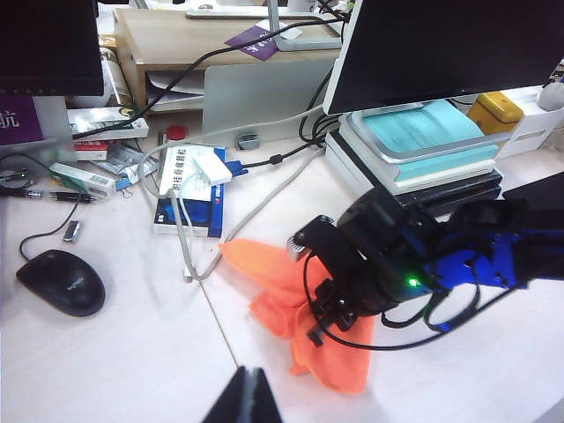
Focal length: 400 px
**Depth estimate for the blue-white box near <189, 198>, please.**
61 cm

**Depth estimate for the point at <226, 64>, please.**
68 cm

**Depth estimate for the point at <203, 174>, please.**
65 cm

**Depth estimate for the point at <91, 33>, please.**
34 cm

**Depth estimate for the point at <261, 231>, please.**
63 cm

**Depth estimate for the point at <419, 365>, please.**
52 cm

